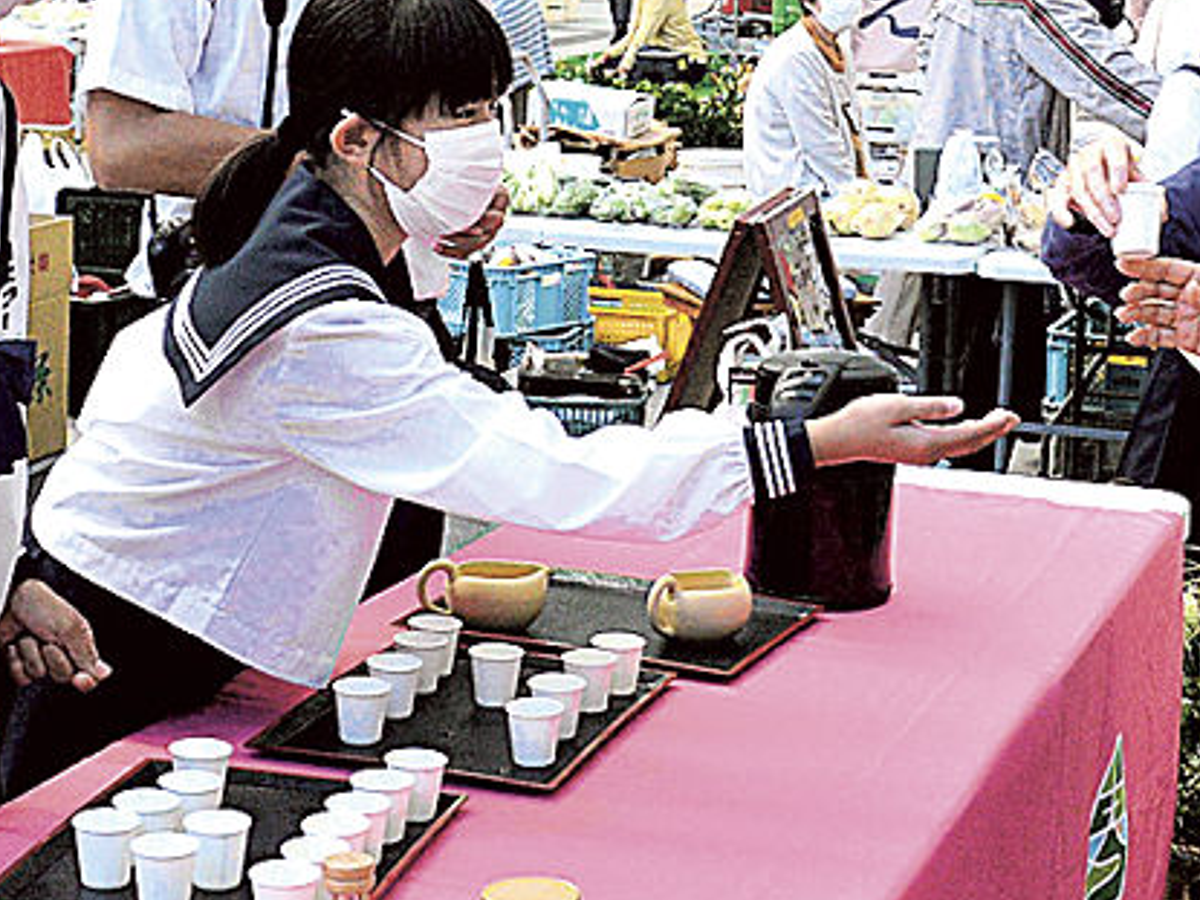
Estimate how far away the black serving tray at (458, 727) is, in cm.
241.4
